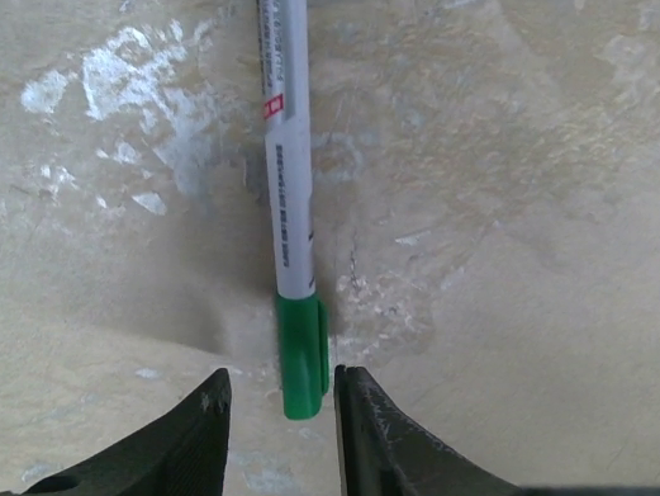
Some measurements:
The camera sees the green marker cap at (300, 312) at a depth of 0.144 m.
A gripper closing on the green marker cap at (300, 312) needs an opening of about 0.014 m.
